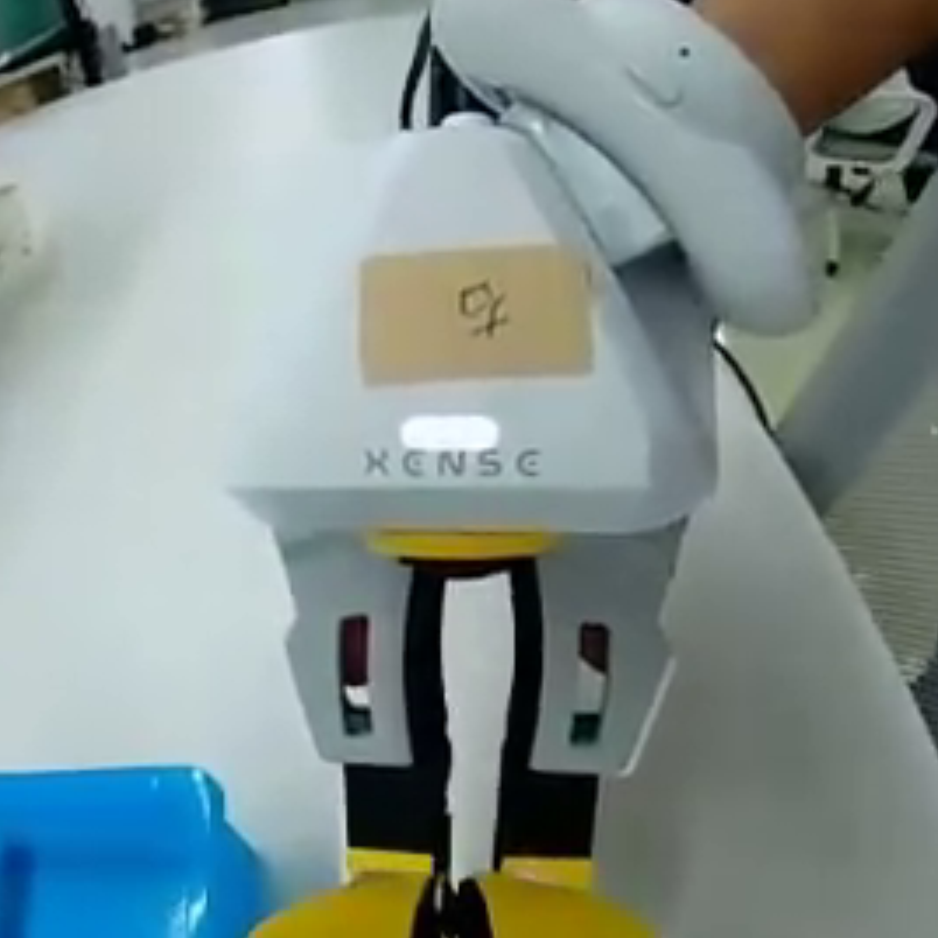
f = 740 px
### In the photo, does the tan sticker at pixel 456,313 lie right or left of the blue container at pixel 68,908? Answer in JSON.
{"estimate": "right"}

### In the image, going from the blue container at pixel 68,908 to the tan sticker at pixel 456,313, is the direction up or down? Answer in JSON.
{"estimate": "up"}

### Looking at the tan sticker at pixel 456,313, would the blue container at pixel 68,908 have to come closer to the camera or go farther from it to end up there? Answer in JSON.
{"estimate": "closer"}

